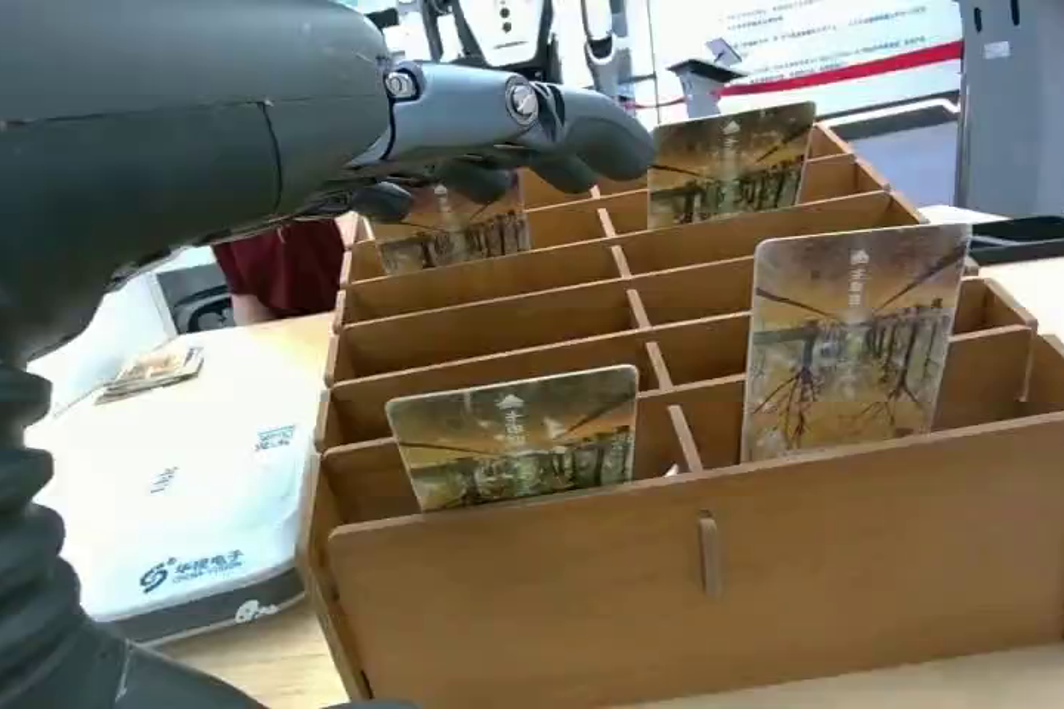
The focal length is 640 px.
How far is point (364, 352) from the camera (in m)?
0.209
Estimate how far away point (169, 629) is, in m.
0.221
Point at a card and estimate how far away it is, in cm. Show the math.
Position in the image: (857, 288)
Edges: (750, 335), (947, 349)
Apparent size = sqrt((947 - 750)^2 + (349 - 335)^2) = 197 px
Actual size ≈ 5.1 cm
Depth = focal length * actual size / apparent size = 640 * 5.1 / 197 = 16.6 cm
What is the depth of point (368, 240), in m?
0.241
